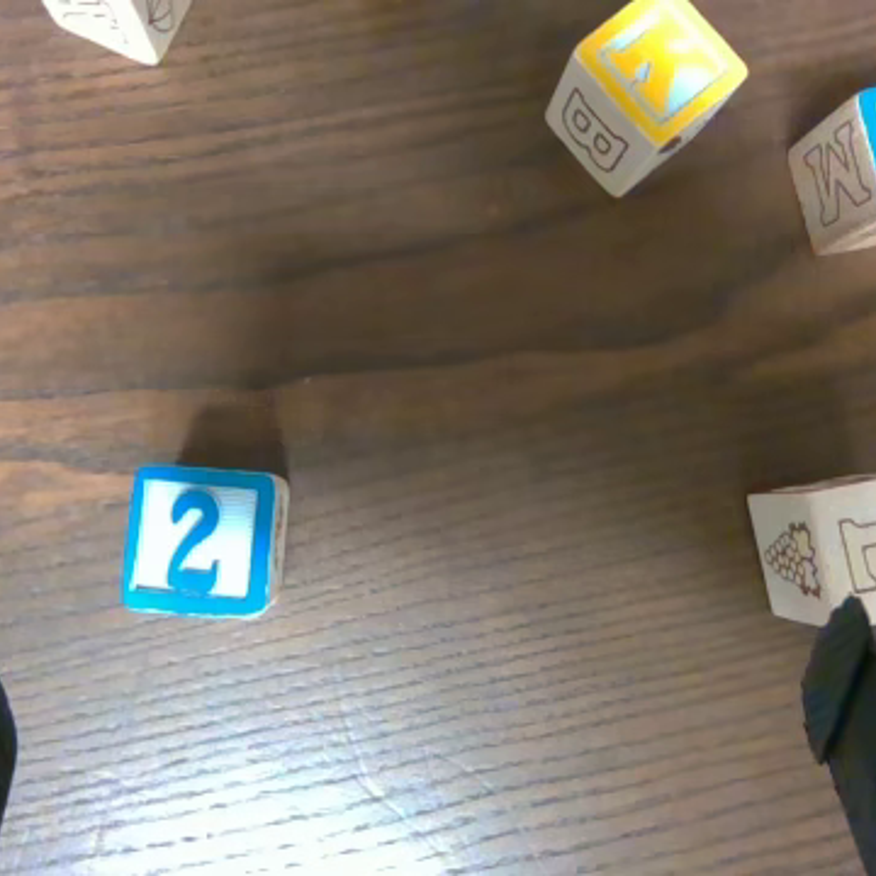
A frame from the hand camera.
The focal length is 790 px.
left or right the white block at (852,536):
right
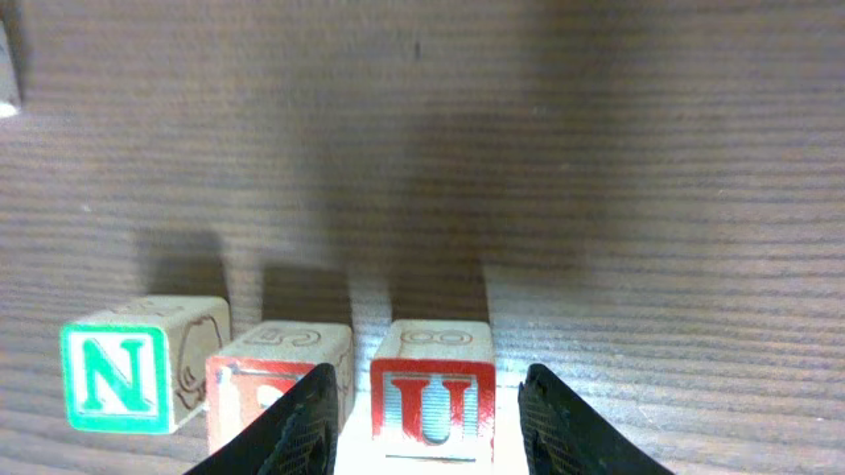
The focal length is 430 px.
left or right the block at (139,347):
left
